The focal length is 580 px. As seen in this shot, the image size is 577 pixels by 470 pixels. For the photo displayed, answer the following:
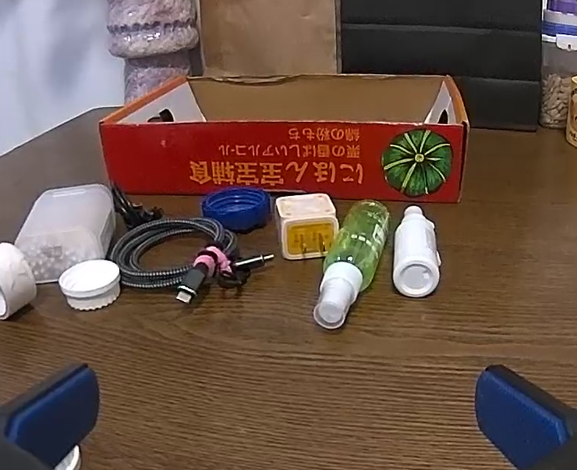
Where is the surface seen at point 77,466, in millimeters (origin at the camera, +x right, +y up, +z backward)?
(-96, -106, -237)

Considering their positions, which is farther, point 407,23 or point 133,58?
point 133,58

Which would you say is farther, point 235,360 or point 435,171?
point 435,171

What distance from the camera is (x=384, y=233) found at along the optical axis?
15.32 inches

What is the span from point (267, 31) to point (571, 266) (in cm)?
54.6

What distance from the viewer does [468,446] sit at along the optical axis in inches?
9.51

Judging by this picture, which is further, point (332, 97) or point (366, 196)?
point (332, 97)

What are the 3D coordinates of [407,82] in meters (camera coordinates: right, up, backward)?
(0.141, 0.181, -0.664)

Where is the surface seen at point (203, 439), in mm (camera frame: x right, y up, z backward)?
(-39, -95, -256)

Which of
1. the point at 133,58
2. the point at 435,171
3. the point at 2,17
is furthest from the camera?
the point at 2,17

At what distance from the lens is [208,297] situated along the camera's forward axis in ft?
1.206

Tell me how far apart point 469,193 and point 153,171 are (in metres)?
0.290

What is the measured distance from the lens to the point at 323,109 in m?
0.701

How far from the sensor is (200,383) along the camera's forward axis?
29.3 centimetres

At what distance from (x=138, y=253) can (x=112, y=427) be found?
17.6 centimetres

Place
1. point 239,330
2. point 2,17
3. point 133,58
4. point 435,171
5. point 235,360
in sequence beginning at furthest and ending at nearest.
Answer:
point 2,17 > point 133,58 > point 435,171 > point 239,330 > point 235,360

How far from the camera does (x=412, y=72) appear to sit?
0.703 metres

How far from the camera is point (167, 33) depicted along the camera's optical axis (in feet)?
2.514

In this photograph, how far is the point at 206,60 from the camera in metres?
0.832

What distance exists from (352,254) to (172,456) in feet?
0.556

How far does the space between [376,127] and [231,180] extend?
5.43 inches

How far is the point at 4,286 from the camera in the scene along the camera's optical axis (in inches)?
13.11

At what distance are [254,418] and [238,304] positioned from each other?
0.342 ft
